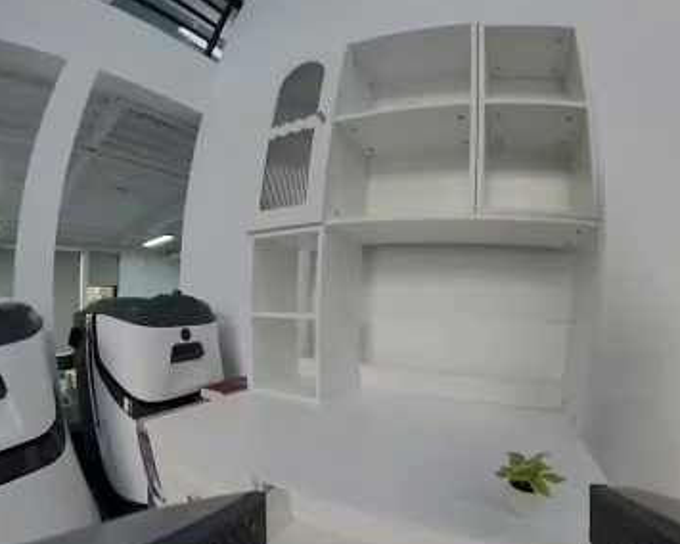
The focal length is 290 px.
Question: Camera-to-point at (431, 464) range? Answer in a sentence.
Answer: The point at (431, 464) has a depth from the camera of 41.3 cm.

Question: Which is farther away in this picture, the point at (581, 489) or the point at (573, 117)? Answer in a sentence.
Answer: Of the point at (581, 489) and the point at (573, 117), the more distant from the viewpoint is the point at (573, 117).

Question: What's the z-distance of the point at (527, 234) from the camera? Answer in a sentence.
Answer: The range from the camera to the point at (527, 234) is 67.0 cm.

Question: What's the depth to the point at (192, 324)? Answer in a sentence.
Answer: The estimated depth of the point at (192, 324) from the camera is 124.5 cm.

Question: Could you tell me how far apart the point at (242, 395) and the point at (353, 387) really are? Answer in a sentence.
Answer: The distance of the point at (242, 395) from the point at (353, 387) is about 36.2 cm.

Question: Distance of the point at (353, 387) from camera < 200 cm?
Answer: Yes.

